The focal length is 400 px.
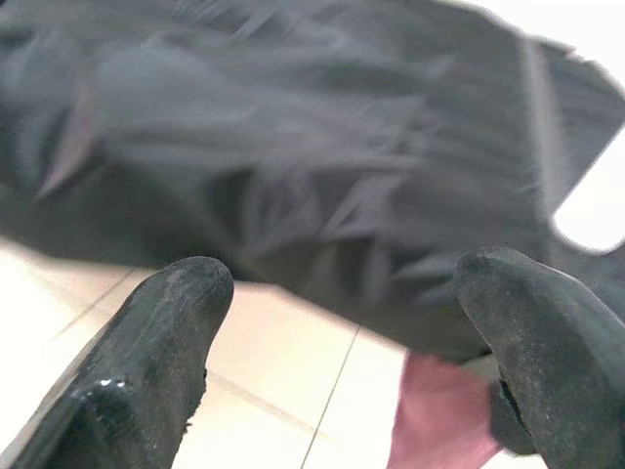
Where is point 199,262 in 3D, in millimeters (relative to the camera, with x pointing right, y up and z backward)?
(-26, -8, -92)

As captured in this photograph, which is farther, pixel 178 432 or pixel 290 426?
pixel 290 426

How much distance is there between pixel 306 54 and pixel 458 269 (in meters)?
0.135

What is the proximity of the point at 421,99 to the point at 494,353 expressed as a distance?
0.445ft

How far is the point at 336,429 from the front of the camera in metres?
0.767

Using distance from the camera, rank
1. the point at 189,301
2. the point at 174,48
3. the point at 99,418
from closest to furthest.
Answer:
the point at 99,418 → the point at 189,301 → the point at 174,48

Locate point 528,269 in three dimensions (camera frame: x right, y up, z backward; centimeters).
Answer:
(4.3, -0.8, -7.8)

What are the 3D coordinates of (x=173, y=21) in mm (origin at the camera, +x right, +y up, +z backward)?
(-67, 101, -191)

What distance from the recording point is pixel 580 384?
61mm

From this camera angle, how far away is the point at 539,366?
0.071 meters

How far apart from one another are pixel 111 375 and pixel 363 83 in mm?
167

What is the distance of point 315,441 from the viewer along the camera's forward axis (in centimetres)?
74.5

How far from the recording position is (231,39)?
190mm

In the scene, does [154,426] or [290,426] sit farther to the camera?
[290,426]

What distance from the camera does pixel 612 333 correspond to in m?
0.061

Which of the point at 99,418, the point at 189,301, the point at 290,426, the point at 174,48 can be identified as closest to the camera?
the point at 99,418

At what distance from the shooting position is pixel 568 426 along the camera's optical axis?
6.4cm

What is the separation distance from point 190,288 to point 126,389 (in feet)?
0.083

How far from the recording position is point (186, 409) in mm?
74

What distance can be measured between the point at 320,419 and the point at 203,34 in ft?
2.451

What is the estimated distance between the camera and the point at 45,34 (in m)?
0.159

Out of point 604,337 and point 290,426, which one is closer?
point 604,337

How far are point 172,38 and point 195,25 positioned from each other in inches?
0.95
